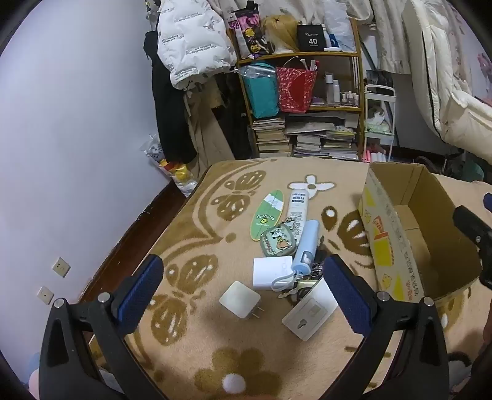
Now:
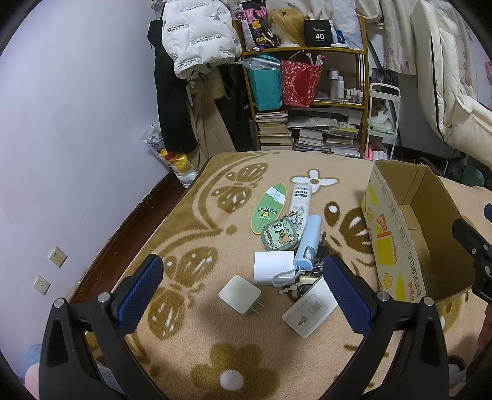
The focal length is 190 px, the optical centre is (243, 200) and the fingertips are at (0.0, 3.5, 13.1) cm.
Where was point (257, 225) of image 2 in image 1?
[256, 231]
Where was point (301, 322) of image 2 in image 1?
[301, 325]
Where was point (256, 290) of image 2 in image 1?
[256, 295]
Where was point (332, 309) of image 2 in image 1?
[332, 311]
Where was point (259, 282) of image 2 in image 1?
[259, 287]
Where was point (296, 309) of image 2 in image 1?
[296, 312]
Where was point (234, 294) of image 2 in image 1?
[234, 299]
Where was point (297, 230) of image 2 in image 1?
[295, 235]
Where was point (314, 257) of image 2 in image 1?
[312, 261]
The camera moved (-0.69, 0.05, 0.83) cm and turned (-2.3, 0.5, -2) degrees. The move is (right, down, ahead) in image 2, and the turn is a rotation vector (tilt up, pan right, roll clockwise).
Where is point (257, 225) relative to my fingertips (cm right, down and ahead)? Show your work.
Same point in image 1: (256, 231)
Lens distortion: small
Without the rotation = (256, 231) rotated by (2.3, -0.5, 2) degrees = (253, 224)
Parallax in x = 253 - 257 = -4 px, too small to triangulate
Depth by eye: about 35.8 cm
Right of the camera = (x - centre x) * depth / focal length = (257 - 243) * 35.8 / 190 = 2.6 cm
Down from the camera = (y - centre y) * depth / focal length = (225 - 200) * 35.8 / 190 = 4.7 cm
From the fingertips = (right, down, depth) - fingertips = (2.6, 4.7, 35.8) - (0.0, 3.5, 13.1) = (2.6, 1.2, 22.7) cm
Between the fingers? no
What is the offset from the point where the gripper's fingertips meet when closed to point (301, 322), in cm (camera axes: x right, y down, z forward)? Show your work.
Same point in image 1: (301, 325)
Lens distortion: too large to triangulate
Depth by eye: about 21.1 cm
Right of the camera: about 7.9 cm
Down from the camera: about 16.4 cm
From the fingertips = (right, down, depth) - fingertips = (7.9, 16.4, 21.1) - (0.0, 3.5, 13.1) = (7.9, 12.9, 8.0) cm
Between the fingers? no
